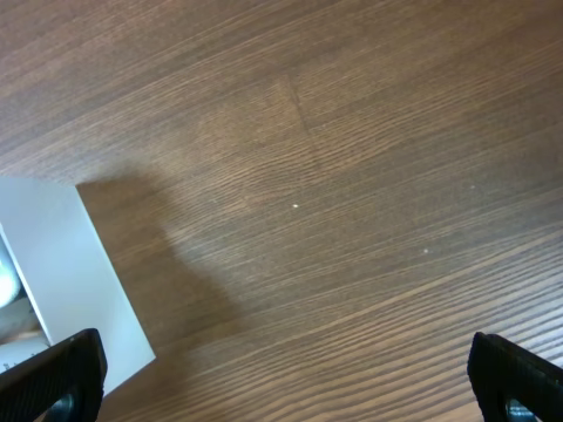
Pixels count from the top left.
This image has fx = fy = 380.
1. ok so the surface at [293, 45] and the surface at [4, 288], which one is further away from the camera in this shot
The surface at [293, 45] sits farther back.
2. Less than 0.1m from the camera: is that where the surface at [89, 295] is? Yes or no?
no
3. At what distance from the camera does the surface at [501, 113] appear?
The camera is 0.318m from the surface at [501, 113].
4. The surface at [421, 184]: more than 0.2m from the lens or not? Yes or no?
yes
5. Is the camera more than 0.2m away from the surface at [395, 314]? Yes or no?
yes
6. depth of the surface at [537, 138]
Somewhere near 0.313m.
